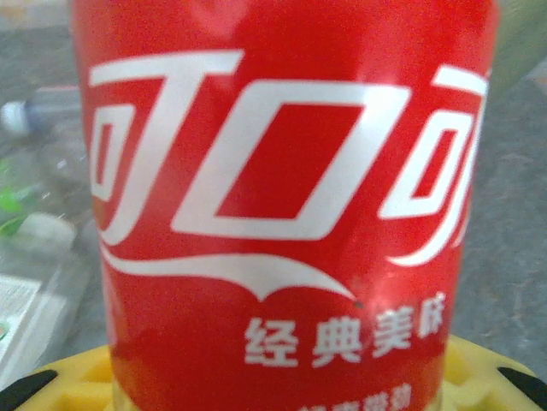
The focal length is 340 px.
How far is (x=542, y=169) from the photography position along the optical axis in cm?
45.6

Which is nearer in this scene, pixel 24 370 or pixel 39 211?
pixel 24 370

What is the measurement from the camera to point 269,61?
5.1 centimetres

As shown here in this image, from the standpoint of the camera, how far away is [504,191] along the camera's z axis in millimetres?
425

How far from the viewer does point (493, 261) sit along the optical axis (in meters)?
0.37

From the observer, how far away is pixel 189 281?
0.06 metres

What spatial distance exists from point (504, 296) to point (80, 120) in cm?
46.8

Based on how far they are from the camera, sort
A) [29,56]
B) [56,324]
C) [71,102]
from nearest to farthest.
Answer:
[56,324]
[71,102]
[29,56]

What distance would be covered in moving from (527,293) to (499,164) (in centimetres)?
17.8

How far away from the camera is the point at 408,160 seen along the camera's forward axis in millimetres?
56

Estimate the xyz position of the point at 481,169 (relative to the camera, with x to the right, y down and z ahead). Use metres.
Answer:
(0.280, -0.049, 0.439)

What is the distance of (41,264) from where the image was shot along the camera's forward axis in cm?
25.1

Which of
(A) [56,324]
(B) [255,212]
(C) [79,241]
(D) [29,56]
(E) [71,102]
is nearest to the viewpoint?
(B) [255,212]

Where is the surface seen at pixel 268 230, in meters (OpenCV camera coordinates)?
(0.000, 0.004, 0.054)

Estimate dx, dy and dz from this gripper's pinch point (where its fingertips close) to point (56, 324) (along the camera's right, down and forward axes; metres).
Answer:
(-0.159, 0.052, 0.153)

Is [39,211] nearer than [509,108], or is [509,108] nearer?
[39,211]

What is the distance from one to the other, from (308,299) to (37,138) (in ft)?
1.28

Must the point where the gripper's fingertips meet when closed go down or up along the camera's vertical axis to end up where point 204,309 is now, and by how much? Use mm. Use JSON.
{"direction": "up", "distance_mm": 17}

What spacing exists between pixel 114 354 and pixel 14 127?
0.36 meters

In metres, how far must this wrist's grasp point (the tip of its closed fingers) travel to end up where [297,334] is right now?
0.04

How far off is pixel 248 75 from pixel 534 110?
25.29 inches

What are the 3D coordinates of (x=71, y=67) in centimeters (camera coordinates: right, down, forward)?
(-25.2, -17.6, 42.3)

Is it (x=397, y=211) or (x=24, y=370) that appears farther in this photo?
(x=24, y=370)

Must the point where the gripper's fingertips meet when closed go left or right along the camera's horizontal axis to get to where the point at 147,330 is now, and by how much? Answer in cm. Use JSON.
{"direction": "left", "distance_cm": 2.3}

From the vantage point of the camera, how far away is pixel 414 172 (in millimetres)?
57

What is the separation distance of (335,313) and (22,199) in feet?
0.99

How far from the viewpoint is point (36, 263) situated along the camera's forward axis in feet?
0.82
